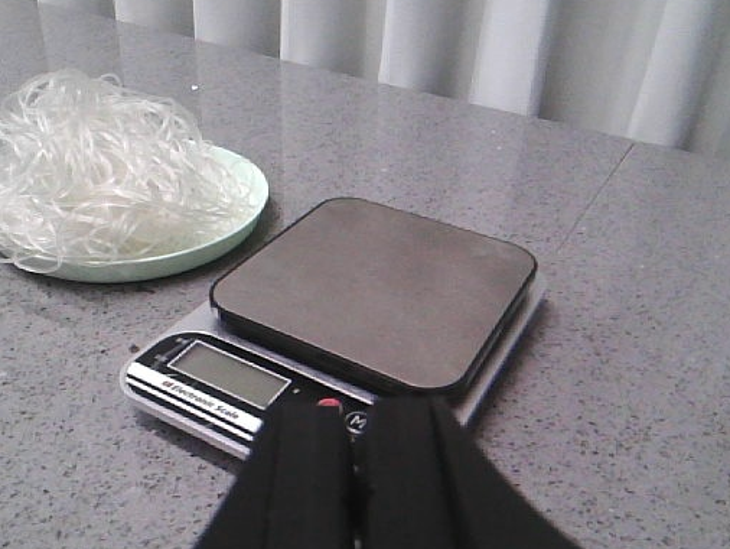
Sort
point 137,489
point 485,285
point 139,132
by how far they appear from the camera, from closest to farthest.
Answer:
point 137,489 → point 485,285 → point 139,132

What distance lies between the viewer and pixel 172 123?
0.465 metres

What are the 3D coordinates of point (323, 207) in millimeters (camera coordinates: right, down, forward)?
(-26, -42, 438)

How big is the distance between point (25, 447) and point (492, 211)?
1.152 ft

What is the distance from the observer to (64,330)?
376 mm

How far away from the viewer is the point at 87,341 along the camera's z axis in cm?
37.0

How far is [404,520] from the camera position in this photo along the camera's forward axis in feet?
0.270

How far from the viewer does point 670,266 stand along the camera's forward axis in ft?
1.581

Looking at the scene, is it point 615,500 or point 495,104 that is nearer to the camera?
point 615,500

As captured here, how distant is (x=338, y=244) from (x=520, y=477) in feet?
0.521

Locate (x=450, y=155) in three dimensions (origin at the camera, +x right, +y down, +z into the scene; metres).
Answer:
(0.074, -0.103, 0.615)

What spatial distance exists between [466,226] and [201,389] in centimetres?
25.4

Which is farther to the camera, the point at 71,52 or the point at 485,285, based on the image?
the point at 71,52

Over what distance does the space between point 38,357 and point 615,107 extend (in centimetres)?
57.1

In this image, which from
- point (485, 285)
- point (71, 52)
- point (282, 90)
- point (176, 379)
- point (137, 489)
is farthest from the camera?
point (71, 52)

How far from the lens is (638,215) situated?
54.1 cm

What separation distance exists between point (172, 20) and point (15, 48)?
0.211 meters

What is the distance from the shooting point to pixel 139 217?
0.400 metres

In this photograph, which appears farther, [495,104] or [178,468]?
[495,104]

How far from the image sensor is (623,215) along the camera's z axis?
1.769 ft

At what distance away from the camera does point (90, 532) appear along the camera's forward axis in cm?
27.6

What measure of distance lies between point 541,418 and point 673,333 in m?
0.120

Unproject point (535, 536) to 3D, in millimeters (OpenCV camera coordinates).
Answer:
(18, 27, 75)
